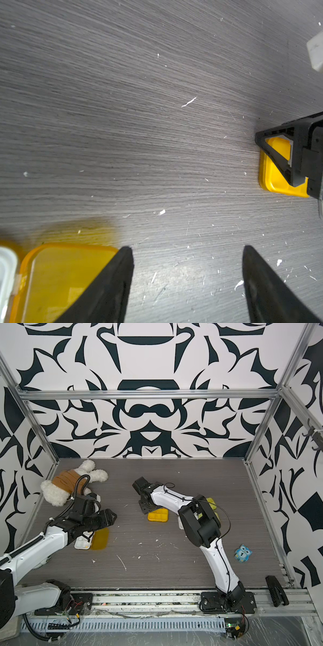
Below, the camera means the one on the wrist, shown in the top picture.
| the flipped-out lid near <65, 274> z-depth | 5.3 in |
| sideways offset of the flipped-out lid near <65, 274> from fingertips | Left by 3.4 in |
